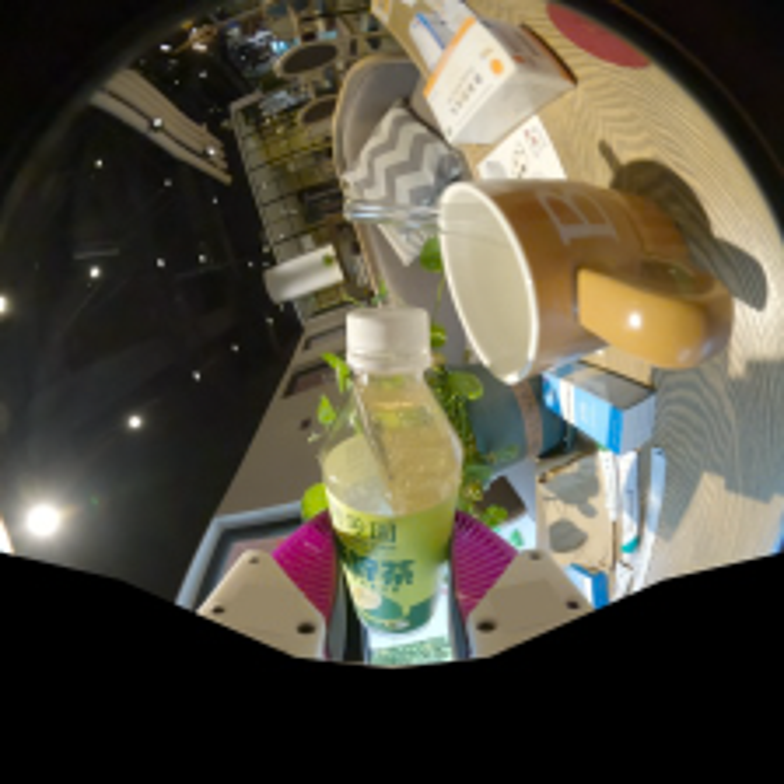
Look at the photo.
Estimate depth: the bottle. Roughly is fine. That's 9 centimetres.
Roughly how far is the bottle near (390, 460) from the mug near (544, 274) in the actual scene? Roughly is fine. I get 7 centimetres.
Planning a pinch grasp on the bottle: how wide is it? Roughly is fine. 5 centimetres wide.
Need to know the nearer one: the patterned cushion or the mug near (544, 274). Going with the mug.
